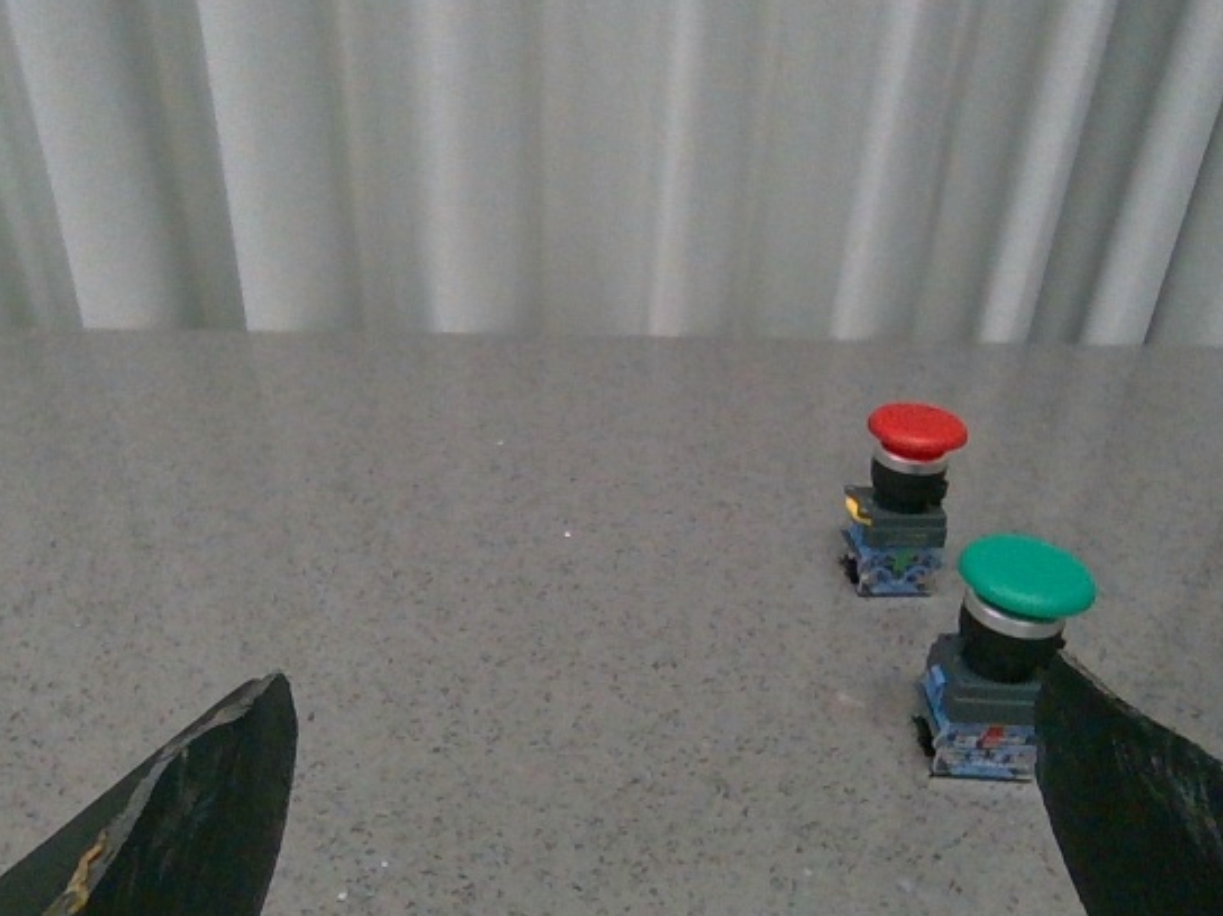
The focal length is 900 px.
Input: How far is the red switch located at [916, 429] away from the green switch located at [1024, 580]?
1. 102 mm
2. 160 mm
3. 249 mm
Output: 1.
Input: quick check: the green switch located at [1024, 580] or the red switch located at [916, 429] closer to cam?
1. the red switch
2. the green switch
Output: 2.
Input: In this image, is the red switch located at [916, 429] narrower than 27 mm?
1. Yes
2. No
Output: 2.
